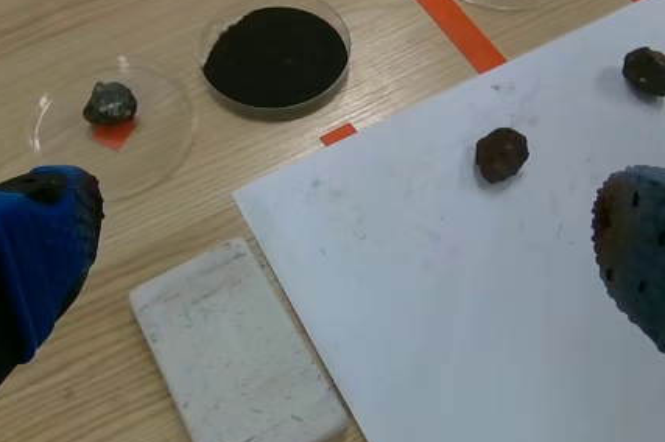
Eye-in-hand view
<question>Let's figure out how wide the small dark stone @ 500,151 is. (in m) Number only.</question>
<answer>0.027</answer>
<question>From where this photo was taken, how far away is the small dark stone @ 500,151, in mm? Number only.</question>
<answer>309</answer>
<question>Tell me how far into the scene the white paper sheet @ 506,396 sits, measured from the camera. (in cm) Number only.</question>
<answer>27.0</answer>
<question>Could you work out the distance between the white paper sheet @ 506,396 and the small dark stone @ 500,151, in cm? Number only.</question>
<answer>11.9</answer>
